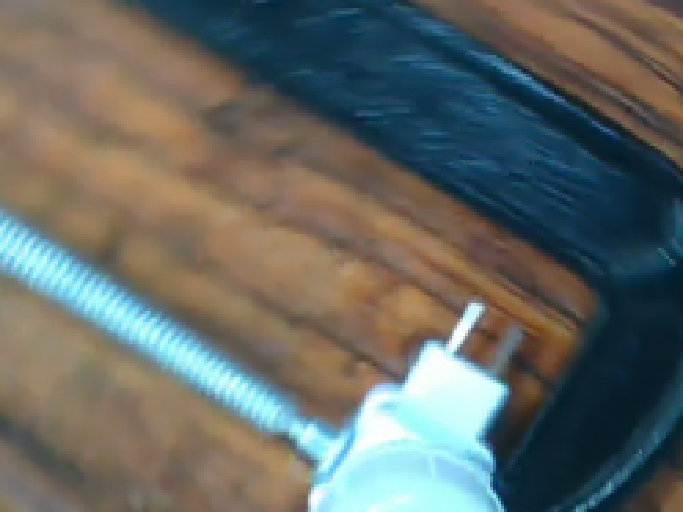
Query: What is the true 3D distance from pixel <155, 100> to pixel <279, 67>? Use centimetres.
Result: Best guess: 4.3 cm.
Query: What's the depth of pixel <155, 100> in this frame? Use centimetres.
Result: Maybe 38.6 cm.
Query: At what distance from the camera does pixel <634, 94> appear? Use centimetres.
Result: Roughly 37.4 cm from the viewpoint.
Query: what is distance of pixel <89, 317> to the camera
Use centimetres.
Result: Roughly 37.2 cm from the viewpoint.
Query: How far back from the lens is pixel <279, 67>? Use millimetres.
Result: It's roughly 370 mm from the lens.
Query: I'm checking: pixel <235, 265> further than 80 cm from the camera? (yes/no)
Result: No.
